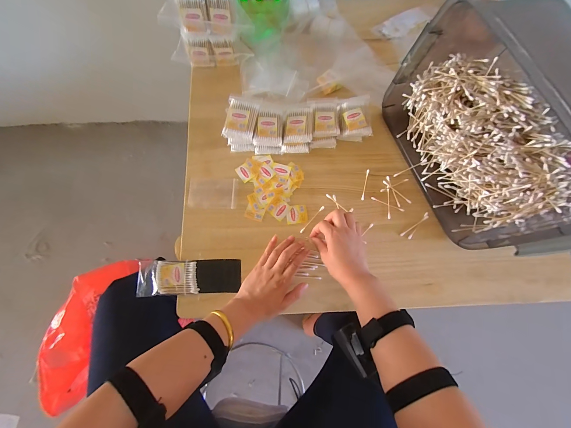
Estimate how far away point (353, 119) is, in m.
0.507
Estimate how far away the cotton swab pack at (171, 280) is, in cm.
47.3
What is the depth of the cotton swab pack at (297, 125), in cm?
50.5
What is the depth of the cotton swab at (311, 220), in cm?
50.5
